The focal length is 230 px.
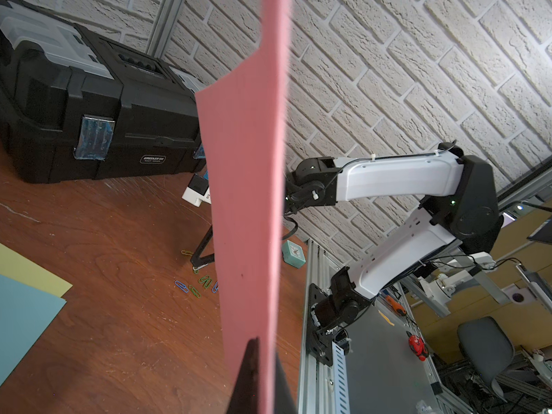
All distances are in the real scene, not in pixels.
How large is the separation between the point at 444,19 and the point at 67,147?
0.780 meters

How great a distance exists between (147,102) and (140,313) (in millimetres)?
317

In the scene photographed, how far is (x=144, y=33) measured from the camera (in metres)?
0.613

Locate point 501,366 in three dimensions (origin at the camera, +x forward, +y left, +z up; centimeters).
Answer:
(126.9, -117.5, -78.0)

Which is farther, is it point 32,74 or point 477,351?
point 477,351

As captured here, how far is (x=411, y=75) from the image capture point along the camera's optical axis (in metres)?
0.602

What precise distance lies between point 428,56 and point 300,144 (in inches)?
13.84

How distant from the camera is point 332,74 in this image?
0.630 m

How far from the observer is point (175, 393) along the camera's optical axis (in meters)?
0.293

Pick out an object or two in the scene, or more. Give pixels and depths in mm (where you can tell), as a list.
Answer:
- pink document [247, 179]
- small teal clock [294, 254]: 650 mm

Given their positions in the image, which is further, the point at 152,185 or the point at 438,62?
the point at 438,62

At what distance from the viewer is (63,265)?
301 millimetres

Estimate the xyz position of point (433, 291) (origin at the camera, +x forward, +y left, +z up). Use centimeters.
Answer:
(123.9, -80.4, -40.7)

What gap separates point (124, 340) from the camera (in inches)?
11.51

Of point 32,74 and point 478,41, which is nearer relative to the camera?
point 32,74

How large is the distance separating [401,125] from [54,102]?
0.722 meters

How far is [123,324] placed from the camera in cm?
30.4

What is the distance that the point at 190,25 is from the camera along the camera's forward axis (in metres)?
0.645
